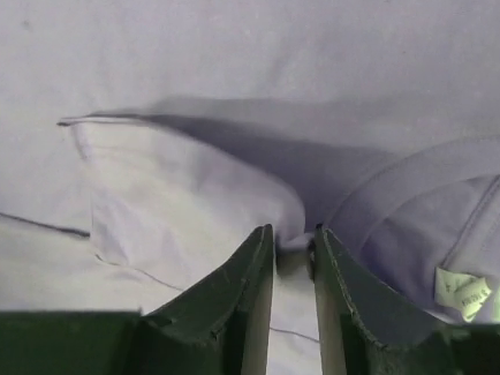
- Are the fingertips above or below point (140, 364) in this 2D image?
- In the 2D image, the fingertips are above point (140, 364).
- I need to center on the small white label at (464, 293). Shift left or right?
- Right, judging by the image.
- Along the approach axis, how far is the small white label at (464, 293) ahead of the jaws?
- About 0.5 inches along the axis.
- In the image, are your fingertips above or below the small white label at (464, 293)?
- In the image, the fingertips are above the small white label at (464, 293).
